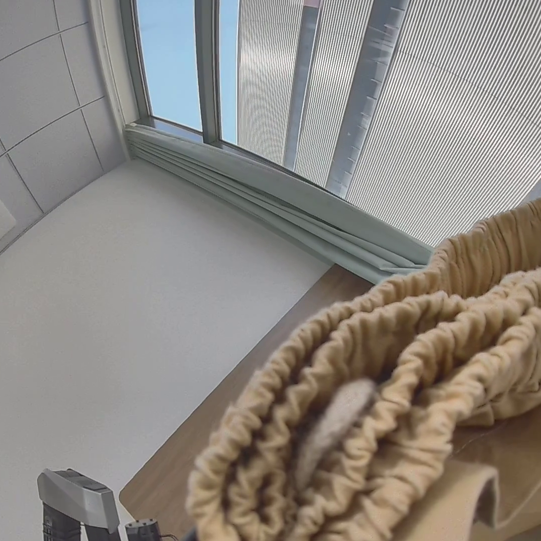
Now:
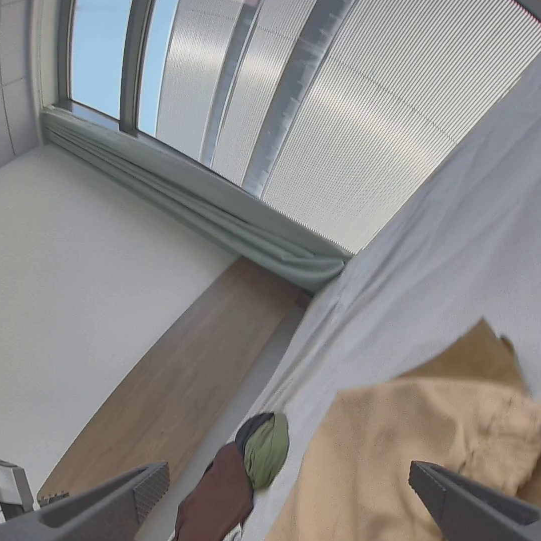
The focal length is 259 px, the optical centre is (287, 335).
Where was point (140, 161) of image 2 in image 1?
[227, 171]
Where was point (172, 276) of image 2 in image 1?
[265, 285]
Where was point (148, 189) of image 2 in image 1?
[237, 199]
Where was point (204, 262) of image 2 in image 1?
[298, 271]
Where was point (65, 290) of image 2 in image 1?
[159, 299]
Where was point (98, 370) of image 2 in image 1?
[190, 378]
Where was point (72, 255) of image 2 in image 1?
[165, 265]
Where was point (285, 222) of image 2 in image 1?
[382, 228]
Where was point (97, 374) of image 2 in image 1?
[189, 382]
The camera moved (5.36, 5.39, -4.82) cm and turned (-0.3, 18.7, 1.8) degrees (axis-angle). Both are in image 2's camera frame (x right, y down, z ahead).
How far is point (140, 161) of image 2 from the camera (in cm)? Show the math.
In image 1: (227, 171)
Lens distortion: too large to triangulate
Depth by eye ≈ 115.3 cm
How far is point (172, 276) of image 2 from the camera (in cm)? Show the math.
In image 1: (265, 285)
Lens distortion: too large to triangulate
Depth by eye ≈ 122.3 cm
